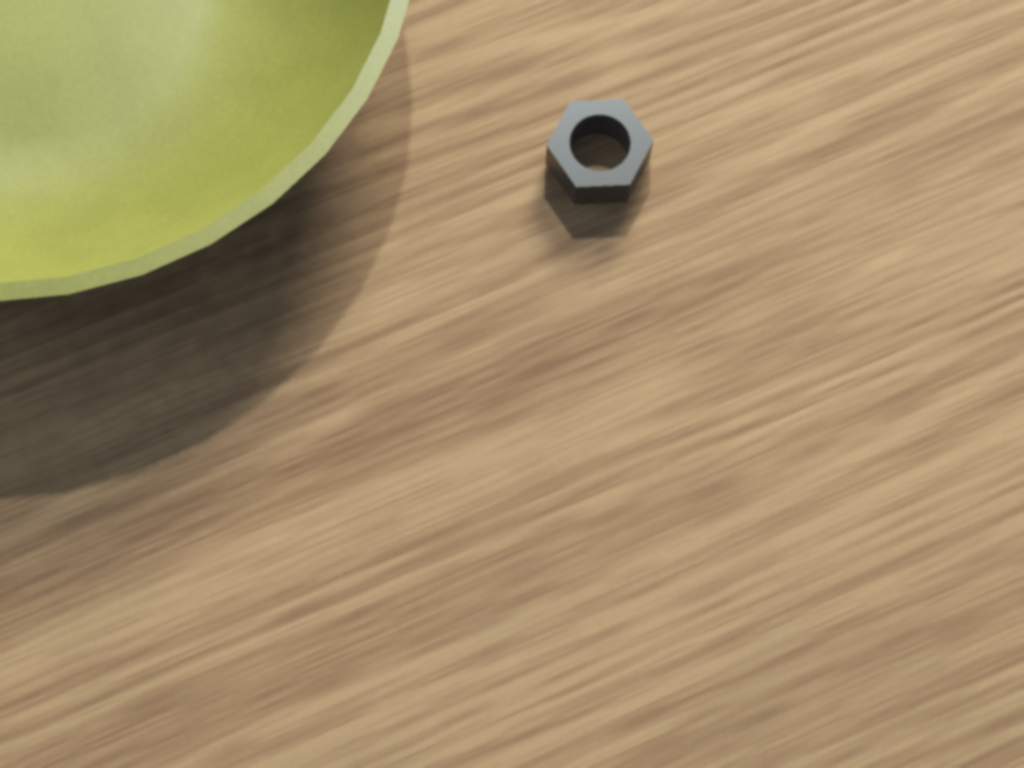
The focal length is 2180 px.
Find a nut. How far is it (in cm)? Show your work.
Position in the image: (604, 123)
Opposite edges: (546, 154), (651, 149)
Span in pixels = √((651 - 546)² + (154 - 149)²) = 105 px
Physical span ≈ 1.8 cm
Depth = focal length × physical span / span in pixels = 2180 × 1.8 / 105 = 37.4 cm
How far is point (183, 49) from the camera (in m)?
0.386
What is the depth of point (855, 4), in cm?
39.5
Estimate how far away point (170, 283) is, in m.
0.377
